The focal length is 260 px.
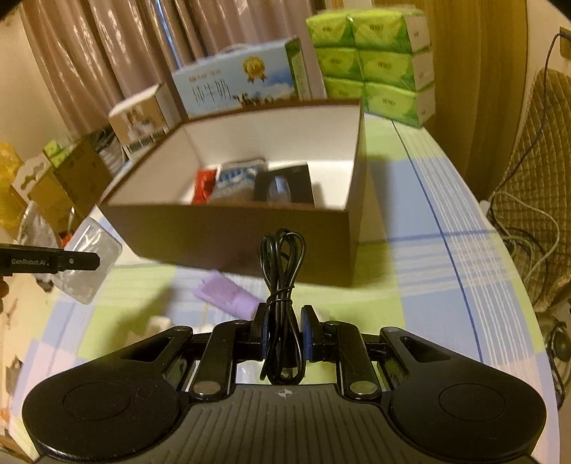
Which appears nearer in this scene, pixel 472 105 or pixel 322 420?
pixel 322 420

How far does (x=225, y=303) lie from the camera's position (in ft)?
0.930

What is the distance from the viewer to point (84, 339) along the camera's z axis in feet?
1.004

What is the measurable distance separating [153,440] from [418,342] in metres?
0.080

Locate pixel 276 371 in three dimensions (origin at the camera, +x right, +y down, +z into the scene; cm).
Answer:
(-0.4, 5.5, 10.9)

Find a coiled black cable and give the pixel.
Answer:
[281,306]

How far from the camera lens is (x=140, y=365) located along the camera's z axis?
0.060m

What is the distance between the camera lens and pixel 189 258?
335 millimetres

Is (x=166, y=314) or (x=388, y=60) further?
(x=388, y=60)

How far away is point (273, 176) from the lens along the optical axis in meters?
0.367

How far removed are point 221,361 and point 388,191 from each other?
362 mm

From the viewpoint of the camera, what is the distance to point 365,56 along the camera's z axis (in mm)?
427

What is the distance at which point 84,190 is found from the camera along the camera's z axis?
1025 mm

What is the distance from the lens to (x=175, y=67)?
1.120m

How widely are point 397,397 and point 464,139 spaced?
0.862 meters

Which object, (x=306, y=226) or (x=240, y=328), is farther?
(x=306, y=226)

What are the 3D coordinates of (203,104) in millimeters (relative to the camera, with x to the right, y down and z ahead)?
(-185, -324, 524)

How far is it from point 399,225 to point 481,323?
0.533 feet
